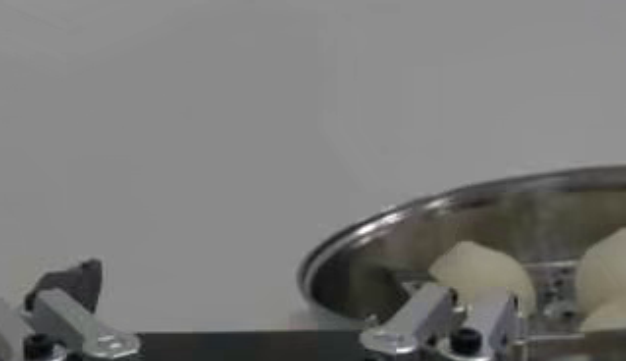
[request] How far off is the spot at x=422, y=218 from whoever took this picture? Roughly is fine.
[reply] Around 22 in.
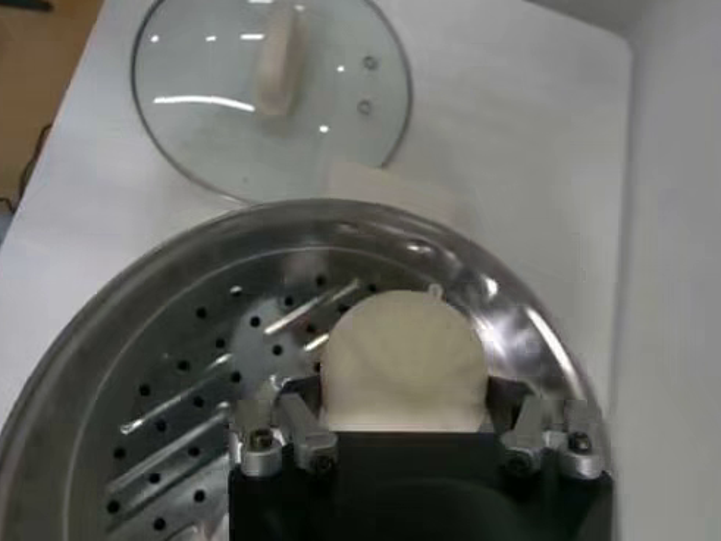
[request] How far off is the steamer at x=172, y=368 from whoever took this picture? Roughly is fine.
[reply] Around 12 in.
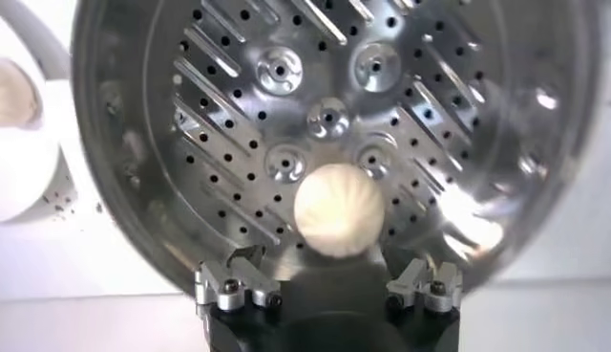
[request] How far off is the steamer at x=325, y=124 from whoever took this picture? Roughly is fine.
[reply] Around 10 in.
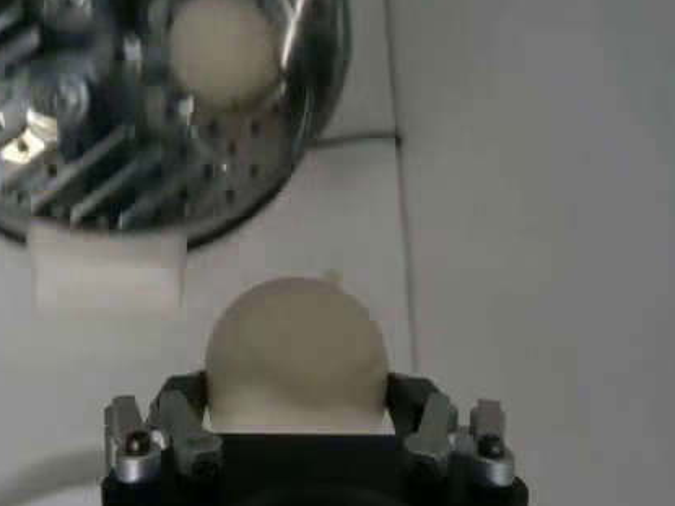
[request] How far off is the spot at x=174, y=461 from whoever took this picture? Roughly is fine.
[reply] Around 6 in.
